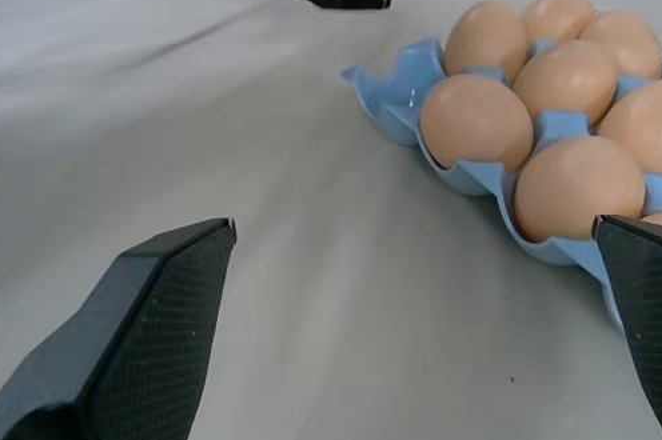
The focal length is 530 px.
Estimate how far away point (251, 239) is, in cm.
21.1
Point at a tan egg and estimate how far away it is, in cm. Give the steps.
Location: (582, 179)
Opposite edges: (516, 191), (644, 184)
Apparent size = sqrt((644 - 516)**2 + (191 - 184)**2) = 128 px
Real size ~ 4.3 cm
Distance = focal length * real size / apparent size = 530 * 4.3 / 128 = 17.8 cm
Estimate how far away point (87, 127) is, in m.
0.265
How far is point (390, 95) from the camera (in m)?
0.259
